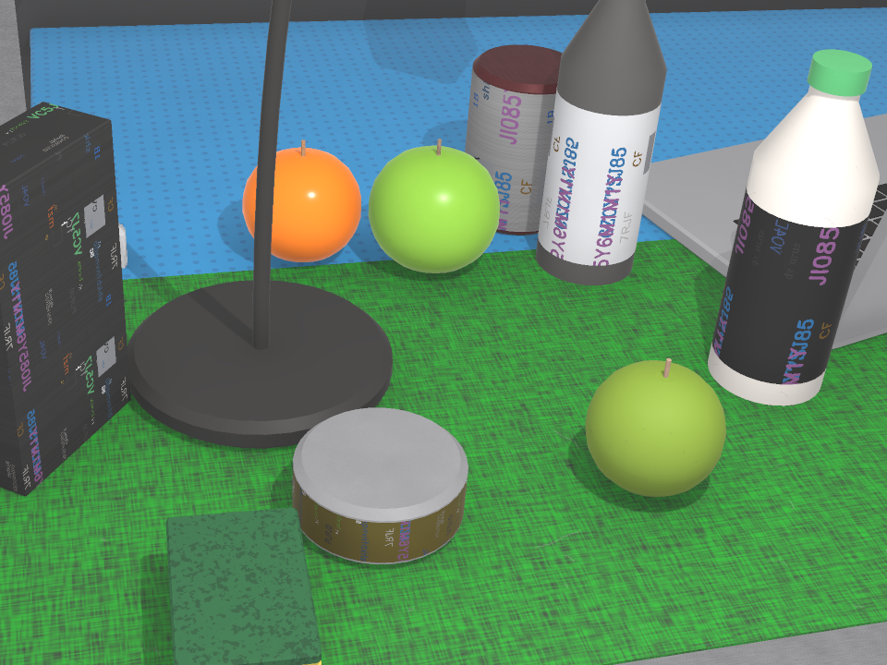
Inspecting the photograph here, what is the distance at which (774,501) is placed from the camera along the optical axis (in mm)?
699

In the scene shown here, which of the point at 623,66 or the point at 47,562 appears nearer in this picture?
the point at 47,562

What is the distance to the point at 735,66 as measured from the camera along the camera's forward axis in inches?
47.02

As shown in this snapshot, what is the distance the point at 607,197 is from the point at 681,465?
0.226 m

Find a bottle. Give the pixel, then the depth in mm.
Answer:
(797, 240), 711 mm

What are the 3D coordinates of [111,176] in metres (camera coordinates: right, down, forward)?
(-0.161, -0.075, 0.651)

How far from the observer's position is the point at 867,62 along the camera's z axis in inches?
27.13

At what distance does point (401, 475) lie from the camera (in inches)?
25.21

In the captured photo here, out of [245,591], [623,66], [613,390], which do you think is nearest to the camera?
[245,591]

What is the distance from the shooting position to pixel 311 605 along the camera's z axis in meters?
0.572

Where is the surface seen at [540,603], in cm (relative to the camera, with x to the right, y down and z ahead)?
(4.5, 12.6, 62.5)

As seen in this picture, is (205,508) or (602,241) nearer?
(205,508)

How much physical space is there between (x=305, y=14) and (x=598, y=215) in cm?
48.1

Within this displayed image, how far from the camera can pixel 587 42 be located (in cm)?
79.2

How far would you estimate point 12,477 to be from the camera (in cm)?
65.6

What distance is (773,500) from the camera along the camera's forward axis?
70.0 centimetres

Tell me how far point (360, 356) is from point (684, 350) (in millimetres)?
200

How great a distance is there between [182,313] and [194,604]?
244 mm
